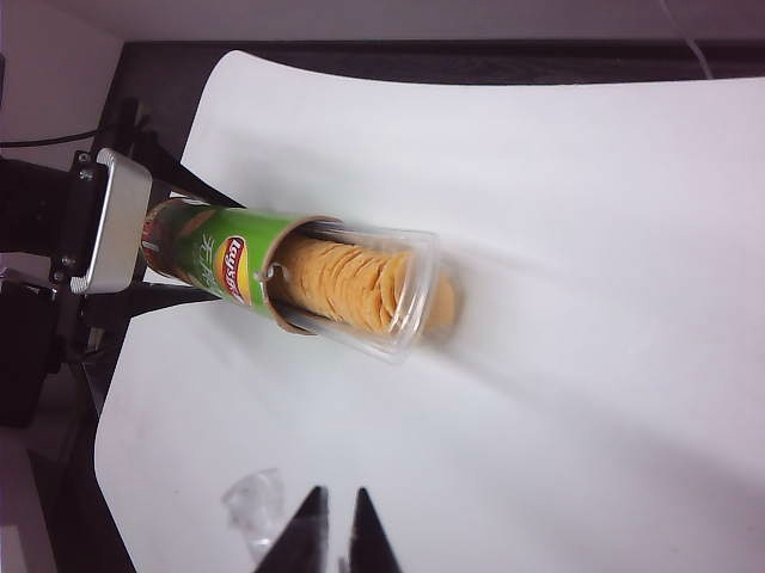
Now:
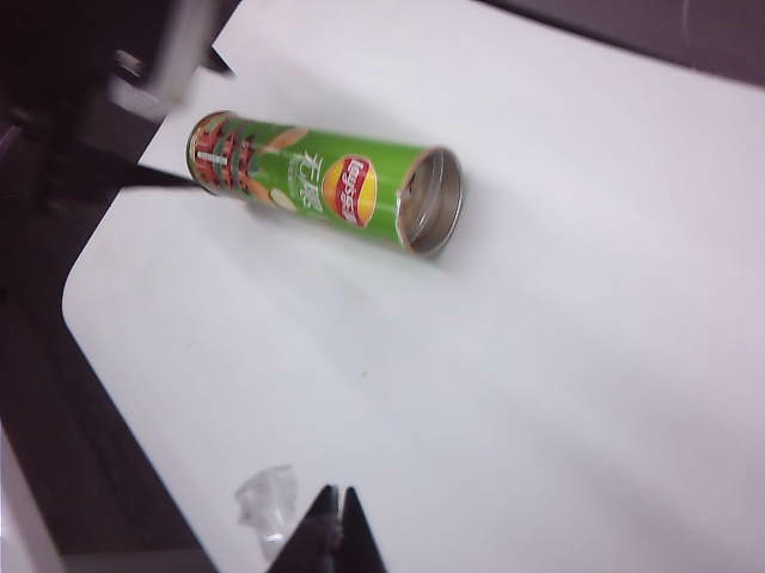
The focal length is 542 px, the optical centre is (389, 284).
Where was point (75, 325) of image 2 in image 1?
[100, 481]
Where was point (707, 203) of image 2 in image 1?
[590, 239]
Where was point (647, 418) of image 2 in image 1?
[575, 526]
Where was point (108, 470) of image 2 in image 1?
out of view
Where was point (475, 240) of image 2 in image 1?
hidden
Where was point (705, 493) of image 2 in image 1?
out of view
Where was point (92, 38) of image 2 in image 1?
out of view
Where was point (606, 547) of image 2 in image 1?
out of view
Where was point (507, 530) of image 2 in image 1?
out of view
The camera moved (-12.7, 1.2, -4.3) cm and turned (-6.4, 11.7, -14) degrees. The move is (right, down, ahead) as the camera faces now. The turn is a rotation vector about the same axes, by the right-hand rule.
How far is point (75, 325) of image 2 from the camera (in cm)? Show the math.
Same point in image 1: (100, 481)
Lens distortion: small
Without the rotation = (100, 481) rotated by (6.4, -11.7, 14) degrees = (-89, 341)
Parallax in x = -89 - 75 = -164 px
Pixels from centre = -89 - 389 = -478 px
Depth = (focal length · move right - pixels from centre · move ahead) / parallax = (542 · (-12.7) - (-478) · (-4.3)) / (-164) = (-6883.4 - 2055.4) / (-164) = -8938.8 / (-164) = 54.5 cm
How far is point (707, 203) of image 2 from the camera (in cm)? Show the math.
Same point in image 1: (590, 239)
Lens distortion: small
Without the rotation = (590, 239) rotated by (6.4, -11.7, 14) degrees = (486, 217)
Parallax in x = 486 - 707 = -221 px
Pixels from centre = 486 - 389 = 97 px
Depth = (focal length · move right - pixels from centre · move ahead) / parallax = (542 · (-12.7) - 97 · (-4.3)) / (-221) = (-6883.4 - (-417.1)) / (-221) = -6466.3 / (-221) = 29.3 cm
